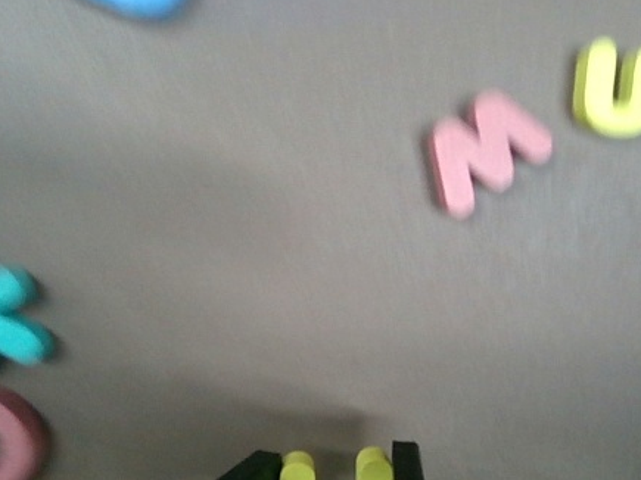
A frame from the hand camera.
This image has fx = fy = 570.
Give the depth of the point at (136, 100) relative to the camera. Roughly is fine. About 6 inches.
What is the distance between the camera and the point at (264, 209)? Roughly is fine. About 6 inches.
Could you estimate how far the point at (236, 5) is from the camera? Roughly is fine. About 6 inches.
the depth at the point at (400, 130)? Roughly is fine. About 6 inches.
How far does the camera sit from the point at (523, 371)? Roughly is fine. About 7 inches.
